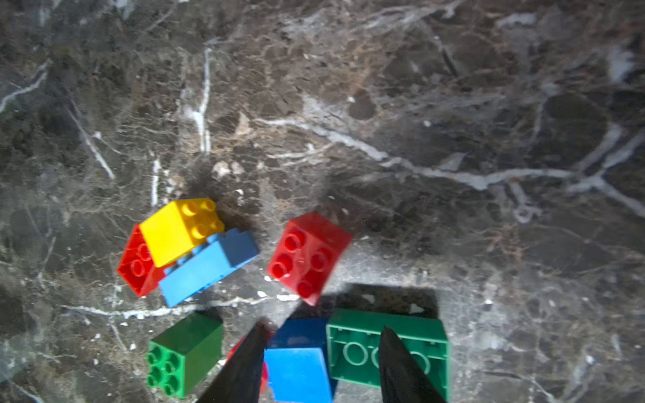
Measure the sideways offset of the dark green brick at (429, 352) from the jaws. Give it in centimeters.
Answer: 5.7 to the right
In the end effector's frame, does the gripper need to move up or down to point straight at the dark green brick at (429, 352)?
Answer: down
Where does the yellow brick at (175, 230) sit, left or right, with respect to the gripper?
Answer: left
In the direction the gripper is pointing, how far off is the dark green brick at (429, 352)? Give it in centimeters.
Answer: 1.2
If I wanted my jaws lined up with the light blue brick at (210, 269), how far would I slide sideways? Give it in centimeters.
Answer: 7.1 to the left
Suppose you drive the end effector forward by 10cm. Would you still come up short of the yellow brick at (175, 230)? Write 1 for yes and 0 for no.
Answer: 0
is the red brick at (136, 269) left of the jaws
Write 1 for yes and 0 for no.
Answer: 1
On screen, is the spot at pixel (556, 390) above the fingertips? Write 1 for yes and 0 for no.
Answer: 0
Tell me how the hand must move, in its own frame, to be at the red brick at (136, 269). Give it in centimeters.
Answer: 15.0 to the left, 3.6 down and 7.9 forward
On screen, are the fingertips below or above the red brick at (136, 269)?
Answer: below
